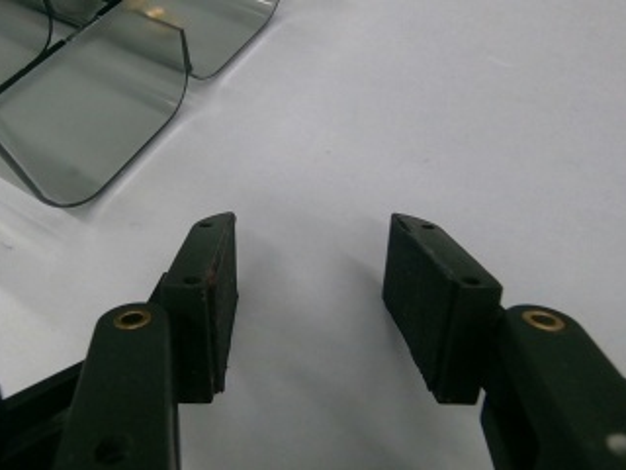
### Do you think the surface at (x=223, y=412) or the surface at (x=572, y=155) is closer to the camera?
The surface at (x=223, y=412)

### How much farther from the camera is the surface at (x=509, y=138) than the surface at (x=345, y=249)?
Around 2.5 centimeters

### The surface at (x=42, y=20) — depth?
Around 15.3 centimeters

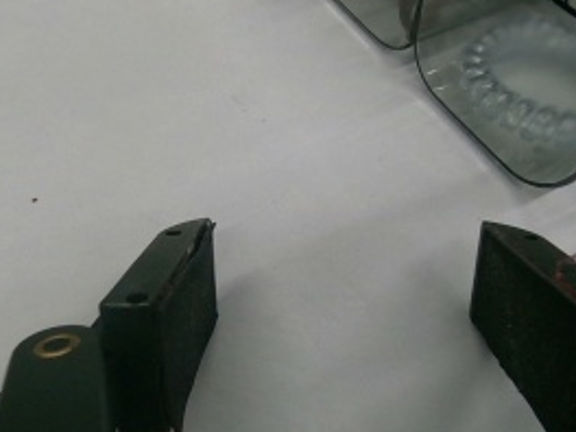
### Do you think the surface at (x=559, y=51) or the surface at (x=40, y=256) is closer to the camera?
The surface at (x=559, y=51)

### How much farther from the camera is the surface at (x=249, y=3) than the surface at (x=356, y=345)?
Around 6.5 centimeters

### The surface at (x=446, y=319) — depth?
Around 10.5 centimeters

